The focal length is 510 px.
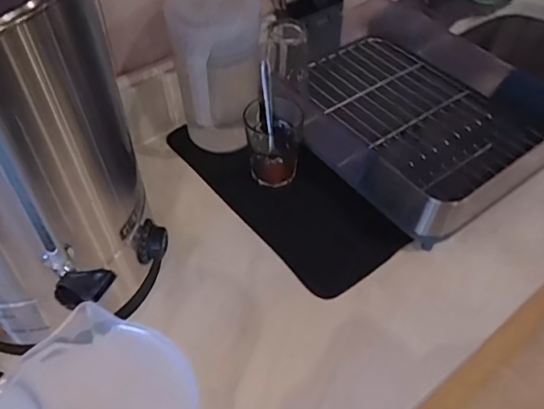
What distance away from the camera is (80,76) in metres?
0.469

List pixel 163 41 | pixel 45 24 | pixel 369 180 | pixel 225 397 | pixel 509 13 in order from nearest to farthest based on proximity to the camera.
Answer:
pixel 45 24 < pixel 225 397 < pixel 369 180 < pixel 163 41 < pixel 509 13

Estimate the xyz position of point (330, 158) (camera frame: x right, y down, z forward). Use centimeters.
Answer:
(8.5, -6.8, 74.0)

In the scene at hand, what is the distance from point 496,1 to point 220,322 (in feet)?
3.281

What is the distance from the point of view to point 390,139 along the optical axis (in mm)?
759

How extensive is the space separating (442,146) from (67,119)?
1.679ft

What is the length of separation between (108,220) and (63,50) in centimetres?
21.7

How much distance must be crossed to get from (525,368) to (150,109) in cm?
136.1

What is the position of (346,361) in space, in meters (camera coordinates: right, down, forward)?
(0.089, 0.187, 0.607)

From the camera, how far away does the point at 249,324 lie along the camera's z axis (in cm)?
63.6

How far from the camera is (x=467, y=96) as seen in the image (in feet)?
2.698

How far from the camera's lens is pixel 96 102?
49.8 centimetres

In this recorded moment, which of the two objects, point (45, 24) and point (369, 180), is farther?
point (369, 180)

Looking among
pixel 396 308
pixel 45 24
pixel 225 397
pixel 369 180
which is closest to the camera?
pixel 45 24

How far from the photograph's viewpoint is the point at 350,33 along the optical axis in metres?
1.067

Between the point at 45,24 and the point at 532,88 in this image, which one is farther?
the point at 532,88

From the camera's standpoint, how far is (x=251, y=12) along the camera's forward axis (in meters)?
0.681

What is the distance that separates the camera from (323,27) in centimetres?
91.4

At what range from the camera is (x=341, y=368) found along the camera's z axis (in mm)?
602

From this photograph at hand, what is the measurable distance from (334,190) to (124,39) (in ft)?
1.299

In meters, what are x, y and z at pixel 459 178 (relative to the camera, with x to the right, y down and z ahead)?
(0.268, -0.037, 0.723)

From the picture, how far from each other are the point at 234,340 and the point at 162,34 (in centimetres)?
47.5
